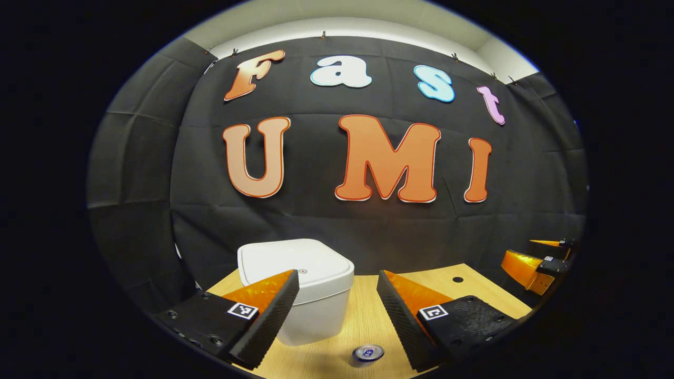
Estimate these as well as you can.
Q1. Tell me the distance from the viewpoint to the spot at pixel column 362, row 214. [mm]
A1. Close to 571 mm.

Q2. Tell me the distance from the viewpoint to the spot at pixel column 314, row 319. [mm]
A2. Close to 256 mm.

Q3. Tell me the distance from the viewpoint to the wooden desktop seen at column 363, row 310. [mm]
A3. Close to 433 mm.

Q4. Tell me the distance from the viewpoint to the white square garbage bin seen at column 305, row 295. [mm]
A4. Close to 232 mm.

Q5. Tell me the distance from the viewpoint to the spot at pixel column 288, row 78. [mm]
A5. Close to 515 mm.

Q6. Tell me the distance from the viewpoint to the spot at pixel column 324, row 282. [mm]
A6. Close to 250 mm.

